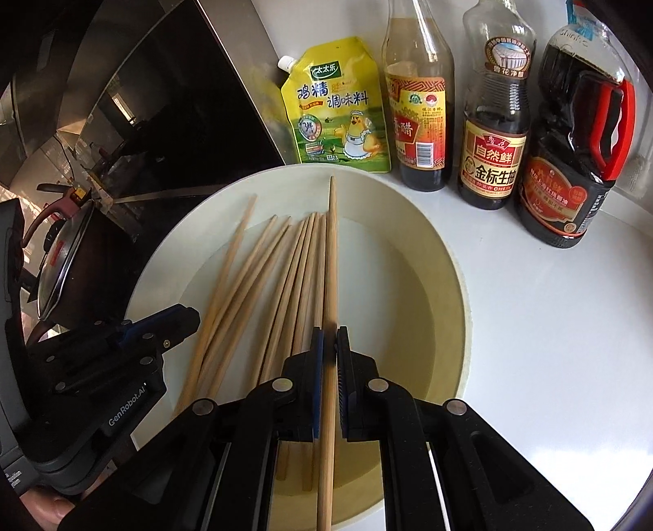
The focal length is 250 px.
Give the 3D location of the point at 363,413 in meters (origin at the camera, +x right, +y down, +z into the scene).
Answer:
(0.011, 0.043, 0.071)

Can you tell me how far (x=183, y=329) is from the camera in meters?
0.140

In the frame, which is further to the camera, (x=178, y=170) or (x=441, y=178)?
(x=178, y=170)

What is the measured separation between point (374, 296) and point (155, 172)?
51.9 centimetres

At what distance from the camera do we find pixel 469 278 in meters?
0.201

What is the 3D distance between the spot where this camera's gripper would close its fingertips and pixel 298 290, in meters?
0.087

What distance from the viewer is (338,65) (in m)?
0.207

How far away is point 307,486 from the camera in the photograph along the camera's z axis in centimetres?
13.1

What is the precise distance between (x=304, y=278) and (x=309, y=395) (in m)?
0.142

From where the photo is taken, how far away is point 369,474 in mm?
126

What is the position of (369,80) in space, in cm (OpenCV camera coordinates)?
(4.5, -21.5, 20.8)

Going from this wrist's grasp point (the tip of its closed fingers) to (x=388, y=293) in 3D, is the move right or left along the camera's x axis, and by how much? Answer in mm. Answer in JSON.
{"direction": "right", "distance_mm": 46}

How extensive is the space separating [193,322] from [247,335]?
60mm

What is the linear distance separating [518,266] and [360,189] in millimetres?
168

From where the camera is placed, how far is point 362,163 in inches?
11.27

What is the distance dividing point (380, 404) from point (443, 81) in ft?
0.742

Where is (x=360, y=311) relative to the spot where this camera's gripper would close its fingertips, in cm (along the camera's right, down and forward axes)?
(2.4, -1.1, 6.1)

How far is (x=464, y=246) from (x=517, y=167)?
10.0cm

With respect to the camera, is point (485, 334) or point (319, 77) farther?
point (319, 77)

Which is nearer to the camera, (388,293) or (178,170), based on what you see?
(388,293)

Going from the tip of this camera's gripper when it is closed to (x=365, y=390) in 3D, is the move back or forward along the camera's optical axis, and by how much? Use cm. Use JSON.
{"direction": "back", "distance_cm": 5.3}

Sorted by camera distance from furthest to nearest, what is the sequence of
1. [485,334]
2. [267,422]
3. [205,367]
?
[205,367], [485,334], [267,422]

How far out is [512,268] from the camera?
7.53 inches

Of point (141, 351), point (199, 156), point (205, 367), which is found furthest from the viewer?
point (199, 156)

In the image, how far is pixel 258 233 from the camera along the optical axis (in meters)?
0.261

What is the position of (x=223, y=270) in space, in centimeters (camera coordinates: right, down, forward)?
(-10.8, -0.9, 24.3)

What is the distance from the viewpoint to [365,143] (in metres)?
0.265
